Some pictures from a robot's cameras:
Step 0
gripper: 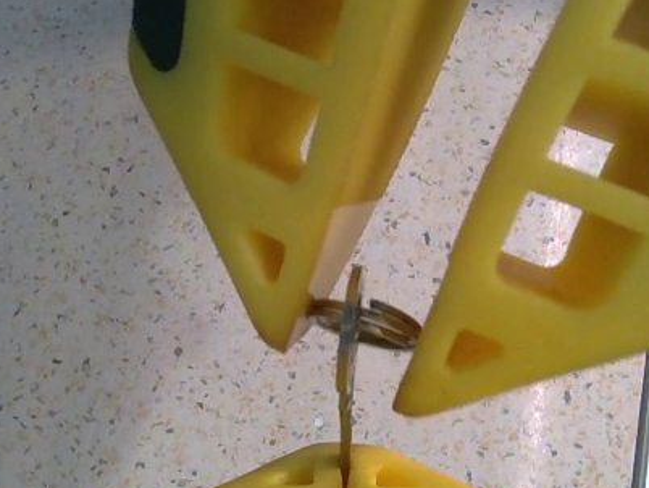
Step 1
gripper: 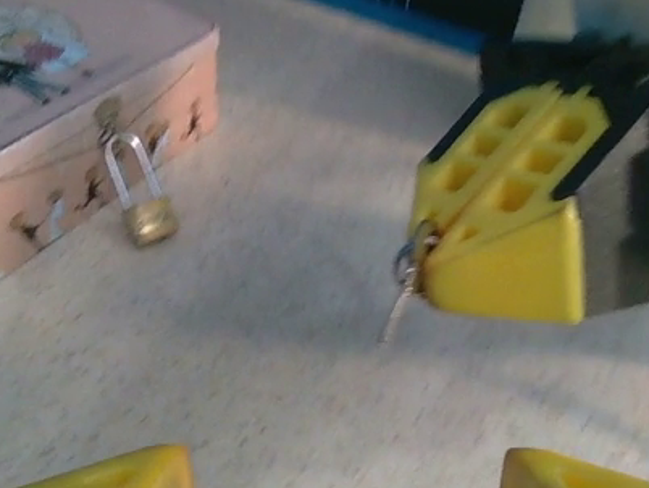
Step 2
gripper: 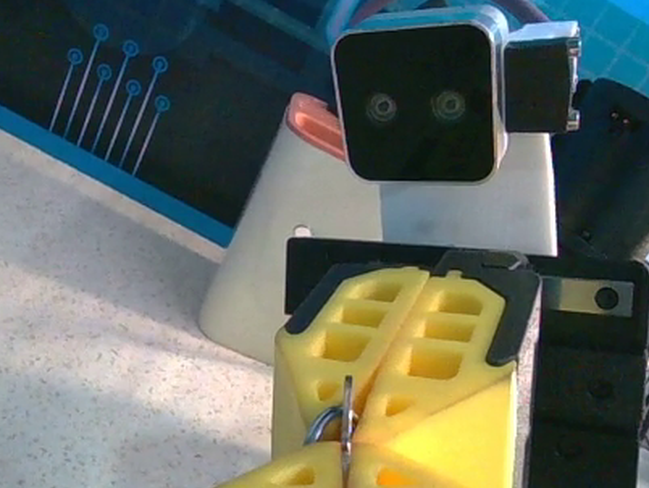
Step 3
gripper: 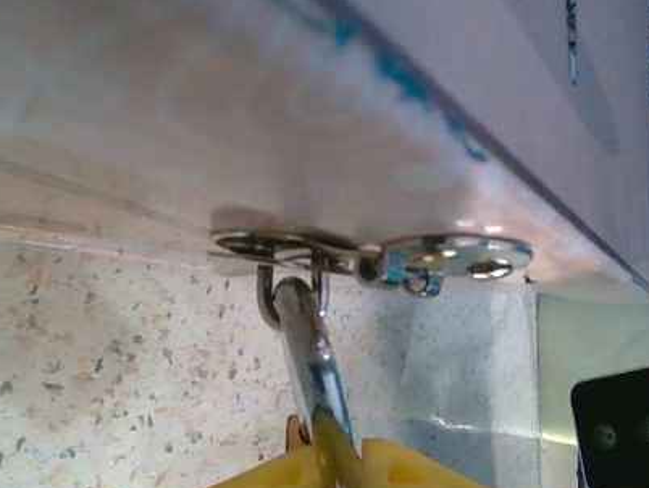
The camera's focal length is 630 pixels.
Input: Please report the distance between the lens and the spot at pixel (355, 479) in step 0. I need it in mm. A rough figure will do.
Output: 77
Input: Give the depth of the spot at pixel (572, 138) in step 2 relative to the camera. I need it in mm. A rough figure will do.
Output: 230
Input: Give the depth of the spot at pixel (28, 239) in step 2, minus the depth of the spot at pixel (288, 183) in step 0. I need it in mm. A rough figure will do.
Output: 480
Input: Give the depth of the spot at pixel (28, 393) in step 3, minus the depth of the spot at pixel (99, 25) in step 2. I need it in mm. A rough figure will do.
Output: -583
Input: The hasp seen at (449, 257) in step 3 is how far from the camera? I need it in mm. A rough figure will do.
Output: 93
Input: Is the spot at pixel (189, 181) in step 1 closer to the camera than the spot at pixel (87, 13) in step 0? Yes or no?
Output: no
